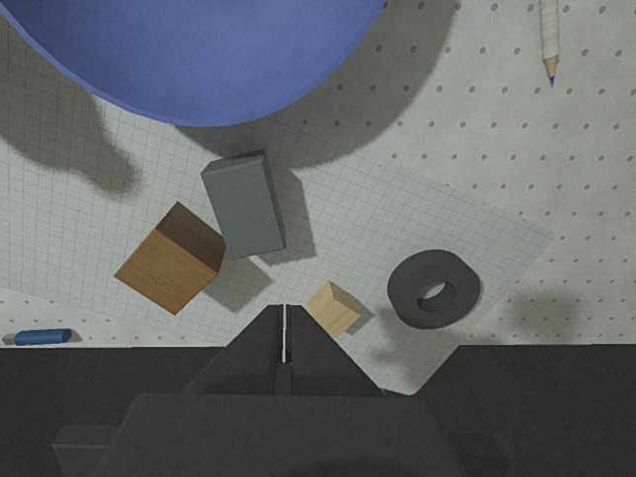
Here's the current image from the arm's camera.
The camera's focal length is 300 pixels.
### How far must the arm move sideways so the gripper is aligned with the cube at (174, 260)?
Left 3 inches.

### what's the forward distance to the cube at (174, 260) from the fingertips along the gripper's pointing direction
2 inches.

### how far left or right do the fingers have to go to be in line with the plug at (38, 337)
Left 8 inches.

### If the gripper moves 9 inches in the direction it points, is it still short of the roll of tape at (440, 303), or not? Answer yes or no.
No.

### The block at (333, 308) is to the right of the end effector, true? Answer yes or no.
Yes.

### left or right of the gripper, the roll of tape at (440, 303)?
Right.

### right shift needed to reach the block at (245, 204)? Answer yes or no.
No.

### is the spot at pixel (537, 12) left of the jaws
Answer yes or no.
No.

